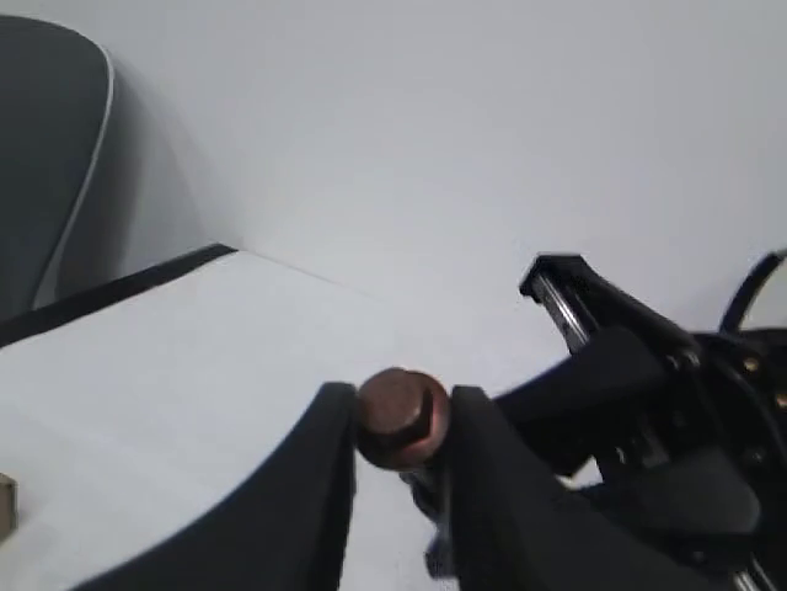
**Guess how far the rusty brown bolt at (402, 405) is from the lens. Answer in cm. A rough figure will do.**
About 11 cm

